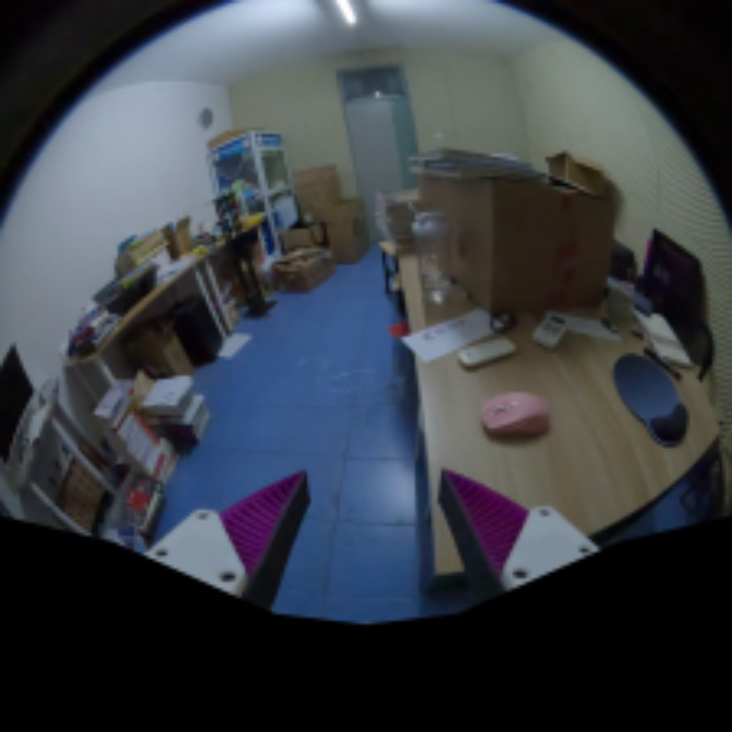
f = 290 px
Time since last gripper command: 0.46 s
What distance is there between the point at (508, 236) and the point at (400, 534)? Answer in inches. Tell me briefly.
=> Looks like 38.9 inches.
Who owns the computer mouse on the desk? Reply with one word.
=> Unknown
distance from the pink mouse at (514, 416) to the door at (377, 148)? Answer in inches. Tell me briefly.
=> I'd say 147.0 inches.
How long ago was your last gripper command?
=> 0.46 s ago
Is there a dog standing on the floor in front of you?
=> No, there is no dog on the floor.
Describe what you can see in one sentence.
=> I see a cluttered room with a blue floor, wooden desks holding a cardboard box, a mouse and papers, more boxes near a door at the back, and two gripper fingers in front.
